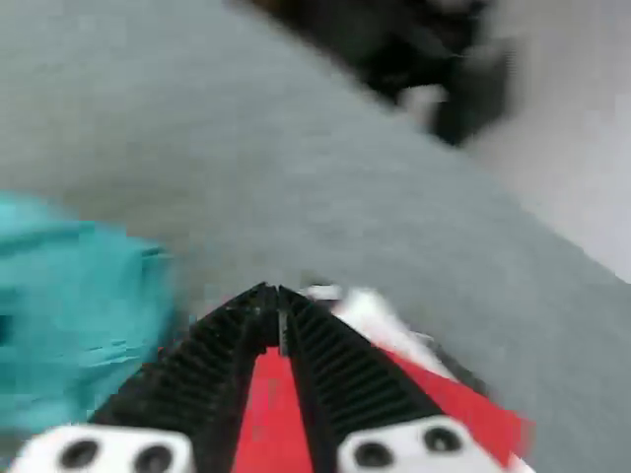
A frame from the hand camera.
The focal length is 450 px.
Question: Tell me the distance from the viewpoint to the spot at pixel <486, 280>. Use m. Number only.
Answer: 0.377

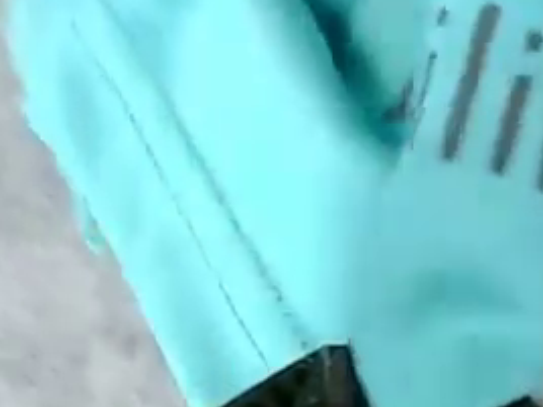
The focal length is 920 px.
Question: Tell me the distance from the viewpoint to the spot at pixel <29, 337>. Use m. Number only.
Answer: 0.226

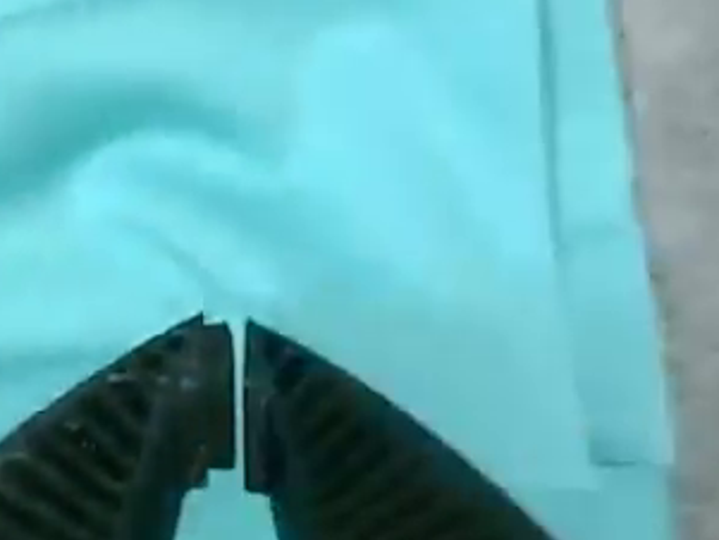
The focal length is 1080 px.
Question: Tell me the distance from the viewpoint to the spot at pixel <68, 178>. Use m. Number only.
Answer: 0.154

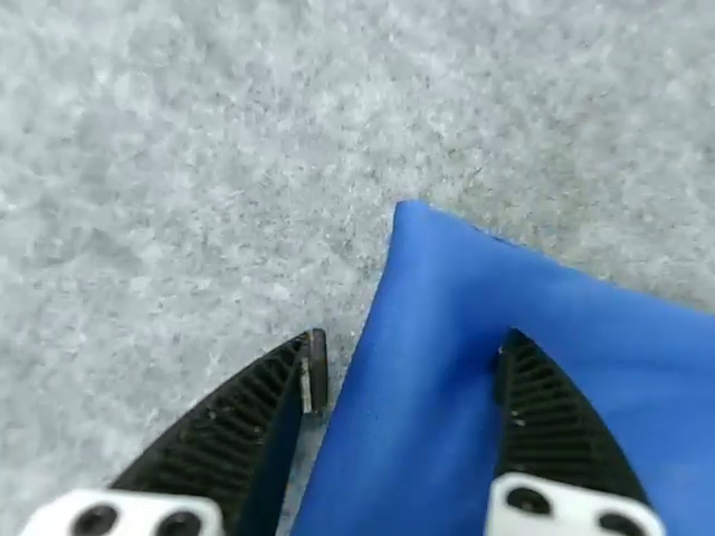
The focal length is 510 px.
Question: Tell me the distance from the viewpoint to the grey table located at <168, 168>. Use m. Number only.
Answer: 0.127

